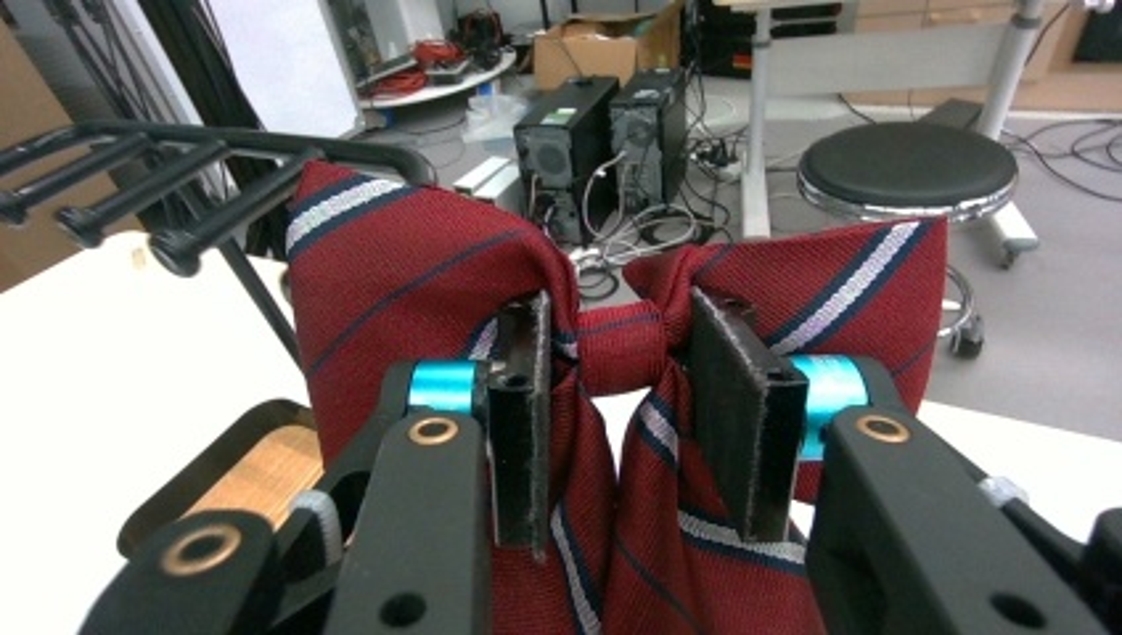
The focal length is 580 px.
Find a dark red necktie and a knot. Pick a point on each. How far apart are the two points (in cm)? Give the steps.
Dark red necktie: pixel (414, 257), depth: about 9.7 cm
Knot: pixel (620, 332), depth: about 9.8 cm
Offset in the image plane: about 3.7 cm
Depth offset = 9.8 - 9.7 = 0.1 cm
Distance = sqrt(offset in the image plane^2 + depth offset^2) = sqrt(3.7^2 + 0.1^2) = 3.7 cm
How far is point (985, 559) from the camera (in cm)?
4.9
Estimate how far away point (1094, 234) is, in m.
1.374
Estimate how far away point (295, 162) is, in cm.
15.6
